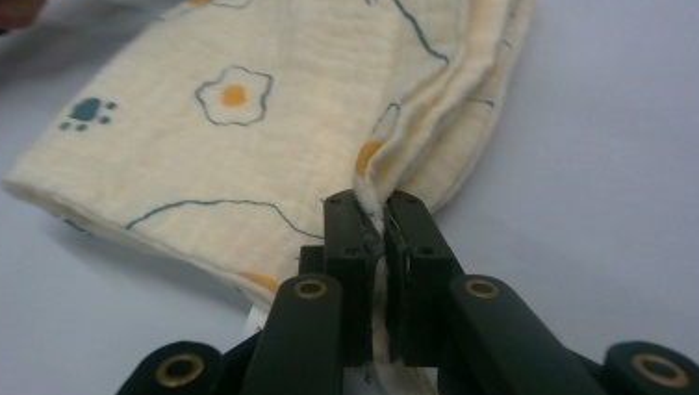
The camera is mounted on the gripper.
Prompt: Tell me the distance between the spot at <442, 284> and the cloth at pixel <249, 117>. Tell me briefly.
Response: ~11.5 cm

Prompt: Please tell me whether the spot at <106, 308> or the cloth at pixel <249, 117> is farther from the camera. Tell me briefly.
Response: the cloth at pixel <249, 117>

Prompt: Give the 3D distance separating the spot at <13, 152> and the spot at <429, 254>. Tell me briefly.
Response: Around 20.8 cm.

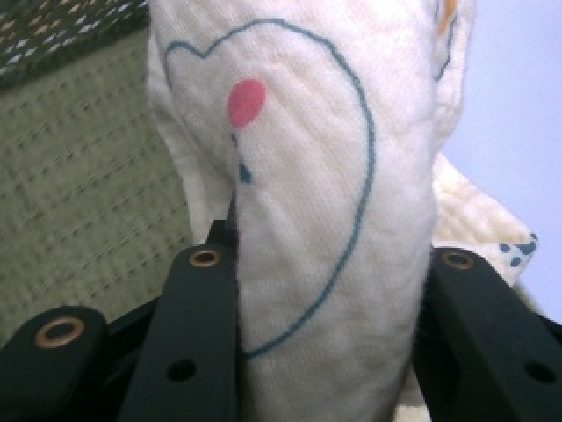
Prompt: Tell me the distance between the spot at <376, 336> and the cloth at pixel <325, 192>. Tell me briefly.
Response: ~2.7 cm

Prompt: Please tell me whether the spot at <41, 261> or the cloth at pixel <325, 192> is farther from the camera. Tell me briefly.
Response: the spot at <41, 261>

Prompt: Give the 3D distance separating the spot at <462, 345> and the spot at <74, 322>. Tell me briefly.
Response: Around 6.4 cm.

